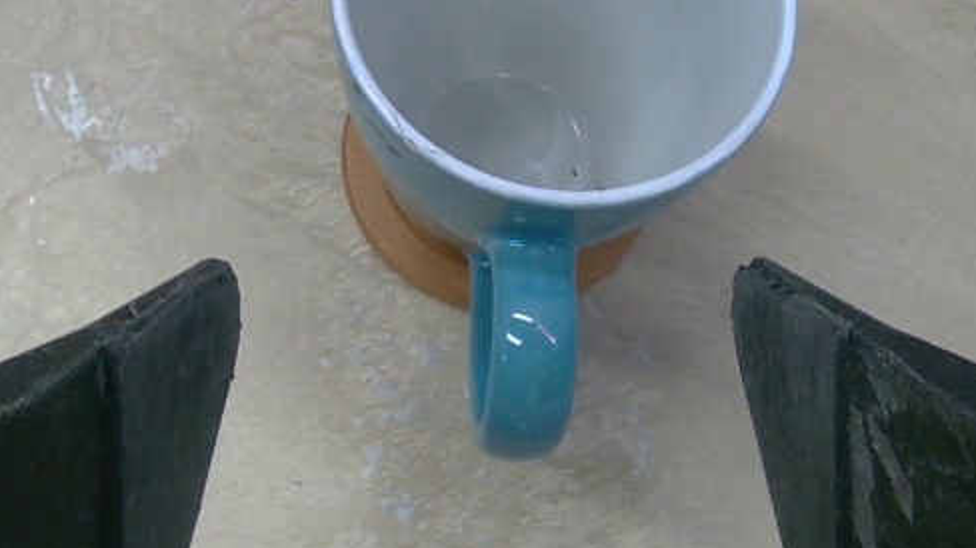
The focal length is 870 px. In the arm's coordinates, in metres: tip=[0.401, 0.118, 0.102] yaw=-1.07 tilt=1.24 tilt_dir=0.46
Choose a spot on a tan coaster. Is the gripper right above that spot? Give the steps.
Tan coaster: pixel (423, 255)
Where the gripper would land: (482, 283)
Gap right in the image: about -0.010 m
Gap up in the image: about 0.026 m
Image right, in the arm's axes = (cos(yaw), sin(yaw)) = (cos(-1.07), sin(-1.07)) = (0.480, -0.877)
Image up, in the arm's axes = (-sin(yaw), cos(yaw)) = (0.877, 0.480)
Move = gap right * image right + gap up * image up = -0.010 * (0.480, -0.877) + 0.026 * (0.877, 0.480) = (0.018, 0.021) m
New position = tip + move = (0.401, 0.118) + (0.018, 0.021) = (0.419, 0.139) m
Distance to move = sqrt(0.018^2 + 0.021^2) = 0.028 m
Lined up (within 0.02 m)? 0.028 >= 0.02, so no
